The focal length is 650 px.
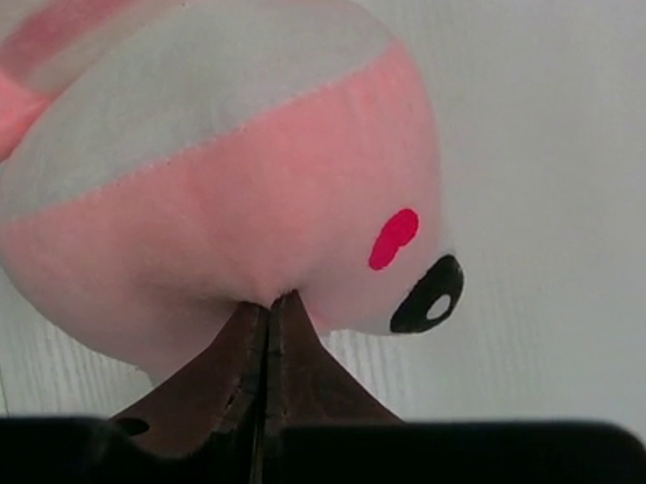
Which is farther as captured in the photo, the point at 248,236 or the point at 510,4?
the point at 510,4

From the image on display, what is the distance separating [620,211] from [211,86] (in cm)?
21.7

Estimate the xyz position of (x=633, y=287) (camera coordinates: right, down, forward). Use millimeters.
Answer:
(136, 20, 290)

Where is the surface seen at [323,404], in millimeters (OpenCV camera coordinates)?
(0, 20, 83)

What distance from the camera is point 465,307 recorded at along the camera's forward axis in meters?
0.280

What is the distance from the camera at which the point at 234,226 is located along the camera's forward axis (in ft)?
0.429

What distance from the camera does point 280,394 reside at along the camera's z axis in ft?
0.282

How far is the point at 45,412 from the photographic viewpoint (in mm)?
259

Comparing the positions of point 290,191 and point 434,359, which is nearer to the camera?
point 290,191

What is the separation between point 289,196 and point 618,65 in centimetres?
21.6

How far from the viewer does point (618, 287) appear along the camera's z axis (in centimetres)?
28.9

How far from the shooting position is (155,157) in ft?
0.424

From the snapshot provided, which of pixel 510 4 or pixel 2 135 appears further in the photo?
pixel 510 4

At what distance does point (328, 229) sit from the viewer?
13.6 centimetres

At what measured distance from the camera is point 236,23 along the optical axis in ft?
0.475

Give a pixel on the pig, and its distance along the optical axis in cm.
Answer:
(211, 132), 13.0 cm

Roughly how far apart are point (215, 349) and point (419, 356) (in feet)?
0.612
